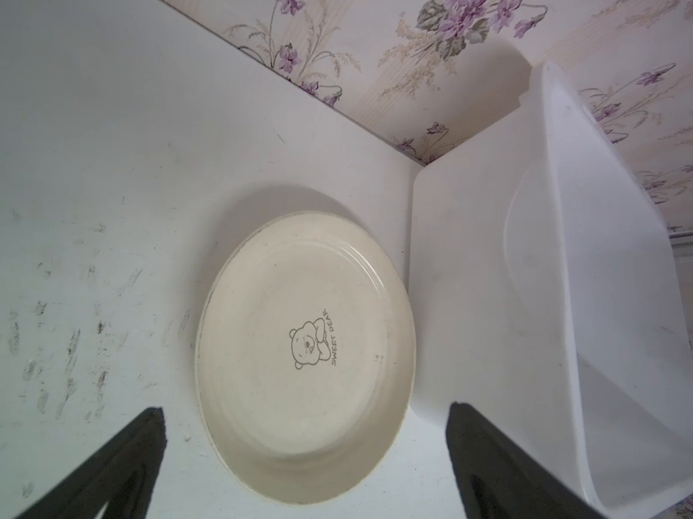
Is the cream plate at [307, 339] beyond a 0.2 meters straight-line reach from the fingertips of the gripper?
No.
Measured against the cream plate at [307, 339], does the plastic bin at [546, 298] sit left or right in the frame?
Right.
would the gripper's fingertips end up beyond the plastic bin at [546, 298] after going 0.04 meters forward?
No.
